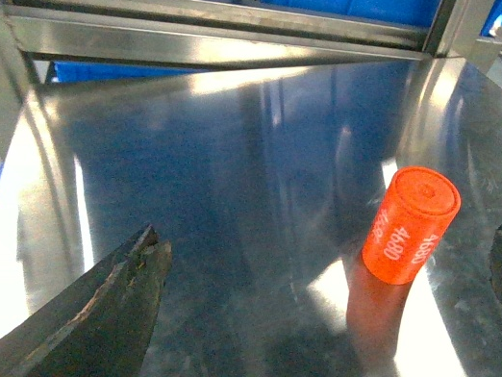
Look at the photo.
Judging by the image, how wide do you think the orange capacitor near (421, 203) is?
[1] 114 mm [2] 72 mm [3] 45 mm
3
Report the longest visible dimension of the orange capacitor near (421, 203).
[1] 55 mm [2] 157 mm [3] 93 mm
3
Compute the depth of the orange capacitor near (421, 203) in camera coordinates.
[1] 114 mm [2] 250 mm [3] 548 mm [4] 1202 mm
2
